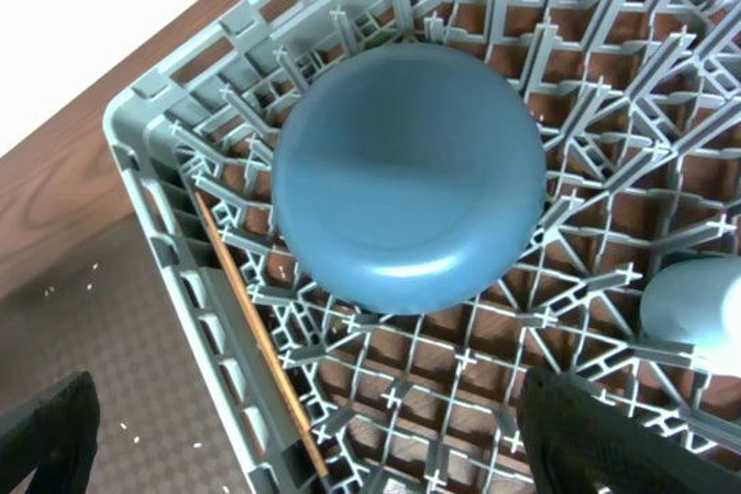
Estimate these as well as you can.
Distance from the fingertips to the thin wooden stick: 29 centimeters.
